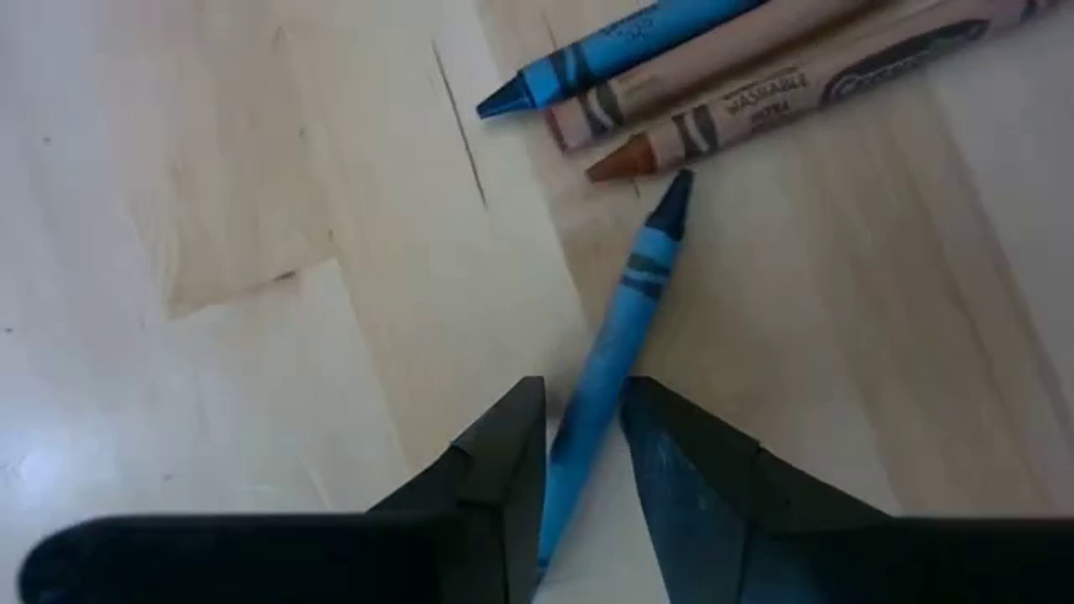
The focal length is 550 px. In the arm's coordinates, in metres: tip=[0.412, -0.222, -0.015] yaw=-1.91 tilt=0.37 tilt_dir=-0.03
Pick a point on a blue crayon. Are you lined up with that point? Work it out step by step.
Blue crayon: pixel (613, 343)
Spot straight below the gripper: (592, 401)
Offset right in the image ≈ 0.005 m
Offset up in the image ≈ 0.013 m
Image right, in the arm's axes = (cos(yaw), sin(yaw)) = (cos(-1.91), sin(-1.91)) = (-0.333, -0.943)
Image up, in the arm's axes = (-sin(yaw), cos(yaw)) = (0.943, -0.333)
Move = offset right * image right + offset up * image up = 0.005 * (-0.333, -0.943) + 0.013 * (0.943, -0.333) = (0.011, -0.009) m
New position = tip + move = (0.412, -0.222) + (0.011, -0.009) = (0.423, -0.231) m
Distance to move = sqrt(0.011^2 + (-0.009)^2) = 0.014 m
Lined up (within 0.02 m)? 0.014 < 0.02, so yes
